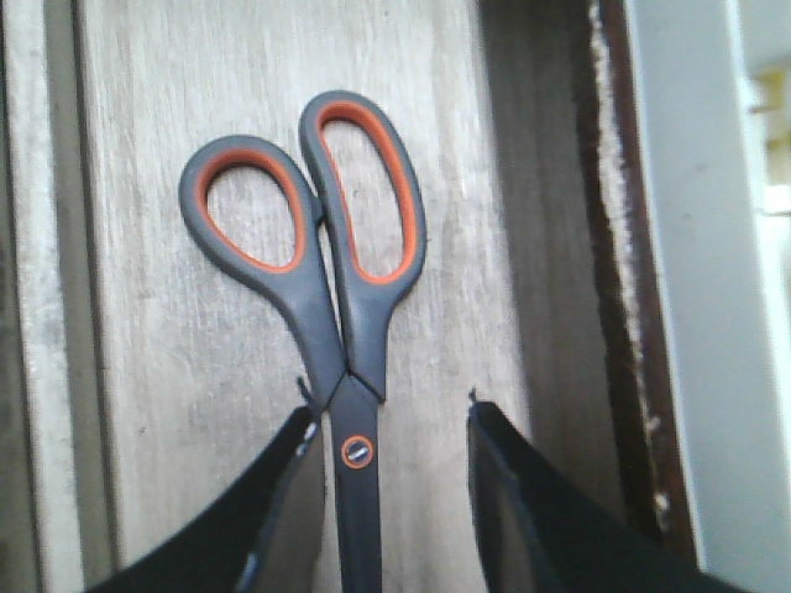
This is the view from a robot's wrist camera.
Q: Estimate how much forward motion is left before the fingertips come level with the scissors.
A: Around 8.5 centimetres
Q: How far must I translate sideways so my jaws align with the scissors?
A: Left by 1.7 centimetres
